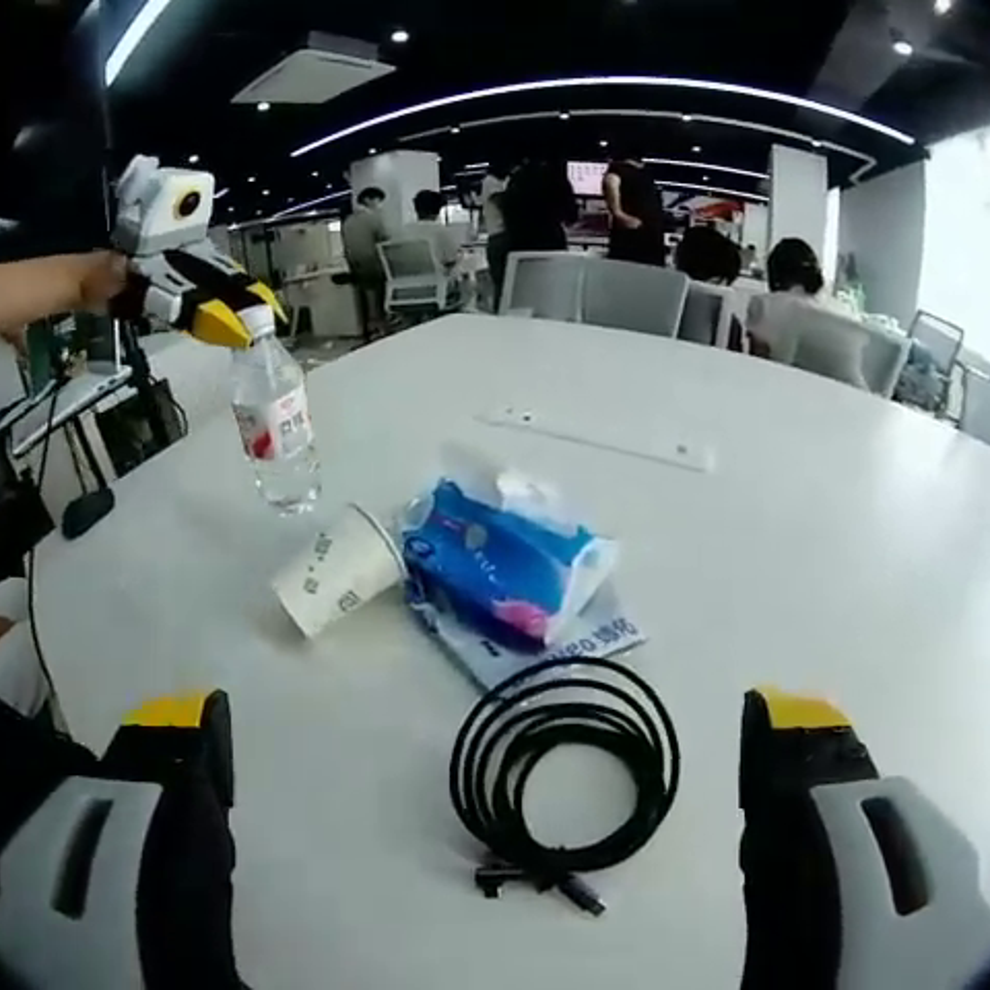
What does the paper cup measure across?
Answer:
2.2 in
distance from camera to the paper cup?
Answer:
10.8 in
